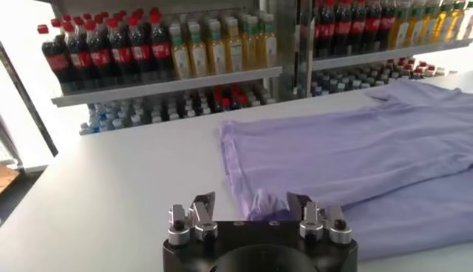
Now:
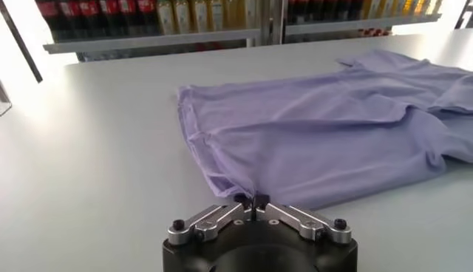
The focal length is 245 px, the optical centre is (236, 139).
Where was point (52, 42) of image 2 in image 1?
[61, 95]
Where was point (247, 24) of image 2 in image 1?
[268, 63]
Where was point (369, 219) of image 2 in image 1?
out of view
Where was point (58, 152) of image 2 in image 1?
out of view
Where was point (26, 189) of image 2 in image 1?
out of view
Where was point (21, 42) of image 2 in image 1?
[28, 99]
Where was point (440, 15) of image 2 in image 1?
[471, 39]
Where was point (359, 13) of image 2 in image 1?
[385, 44]
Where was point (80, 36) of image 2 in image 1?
[91, 86]
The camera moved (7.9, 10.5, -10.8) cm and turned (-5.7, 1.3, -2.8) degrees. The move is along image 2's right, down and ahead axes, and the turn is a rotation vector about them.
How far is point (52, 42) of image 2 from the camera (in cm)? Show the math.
Same point in image 1: (61, 95)
Lens distortion: small
With the camera's turn undone = (61, 95) rotated by (5.7, -1.3, 2.8) degrees = (51, 59)
Disparity in y = 59 − 42 = 17 px
Pixels from centre = 59 − 139 = -80 px
Depth = (focal length × move down − pixels from centre × move ahead) ÷ disparity = (245 × 10.5 − (-80) × (-10.8)) ÷ 17 = (2572.5 − 864) ÷ 17 = 1708.5 ÷ 17 = 100.5 cm
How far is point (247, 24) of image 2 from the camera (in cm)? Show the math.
Same point in image 1: (268, 63)
Lens distortion: small
With the camera's turn undone = (268, 63) rotated by (5.7, -1.3, 2.8) degrees = (268, 37)
Disparity in x = 268 − 247 = 21 px
Pixels from centre = 268 − 236 = 32 px
Depth = (focal length × move right − pixels from centre × move ahead) ÷ disparity = (245 × 7.9 − 32 × (-10.8)) ÷ 21 = (1935.5 − (-345.6)) ÷ 21 = 2281.1 ÷ 21 = 108.6 cm
